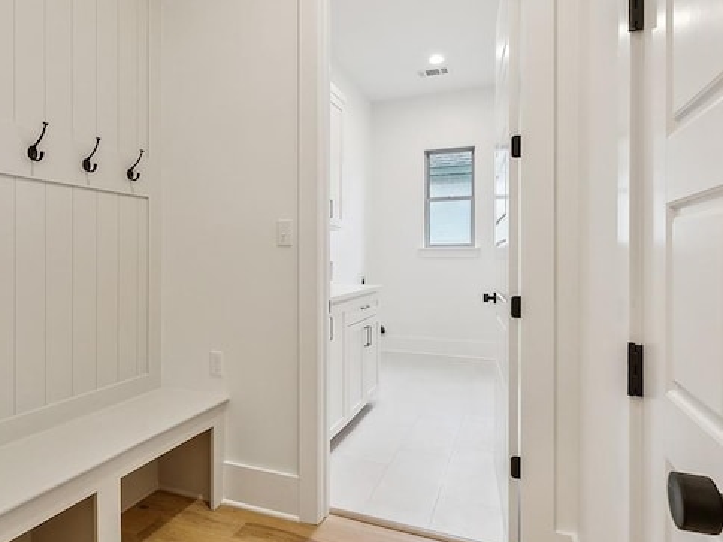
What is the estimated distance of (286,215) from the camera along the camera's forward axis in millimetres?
1895

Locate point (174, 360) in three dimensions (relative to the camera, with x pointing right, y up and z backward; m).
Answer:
(-0.90, -0.43, -2.11)

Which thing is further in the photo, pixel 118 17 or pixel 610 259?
pixel 118 17

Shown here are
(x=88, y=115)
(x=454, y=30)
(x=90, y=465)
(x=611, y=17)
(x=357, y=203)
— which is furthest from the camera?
(x=357, y=203)

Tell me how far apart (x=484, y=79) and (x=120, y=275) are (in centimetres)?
400

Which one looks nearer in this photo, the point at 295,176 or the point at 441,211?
the point at 295,176

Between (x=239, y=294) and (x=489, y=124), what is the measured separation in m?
3.72

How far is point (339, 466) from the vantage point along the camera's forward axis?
7.87 feet

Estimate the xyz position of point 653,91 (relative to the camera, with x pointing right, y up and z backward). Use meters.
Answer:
(0.56, 0.34, -0.87)

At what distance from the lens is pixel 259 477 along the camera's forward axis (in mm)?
1963

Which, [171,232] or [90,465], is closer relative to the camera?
[90,465]

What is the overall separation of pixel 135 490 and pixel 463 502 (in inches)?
58.1

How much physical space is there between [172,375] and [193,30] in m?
1.63

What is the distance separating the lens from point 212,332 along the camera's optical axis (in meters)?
2.04

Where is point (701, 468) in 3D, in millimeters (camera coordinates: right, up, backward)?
(495, -288, -691)

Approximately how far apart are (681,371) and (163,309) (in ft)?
6.60

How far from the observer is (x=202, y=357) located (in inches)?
81.2

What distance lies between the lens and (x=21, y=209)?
1498 millimetres

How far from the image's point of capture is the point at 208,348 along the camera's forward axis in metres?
2.05

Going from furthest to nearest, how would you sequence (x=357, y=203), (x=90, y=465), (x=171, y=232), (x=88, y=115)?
1. (x=357, y=203)
2. (x=171, y=232)
3. (x=88, y=115)
4. (x=90, y=465)

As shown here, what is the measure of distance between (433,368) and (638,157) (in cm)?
379

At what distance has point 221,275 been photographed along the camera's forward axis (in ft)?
6.59

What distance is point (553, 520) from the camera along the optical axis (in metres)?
1.59
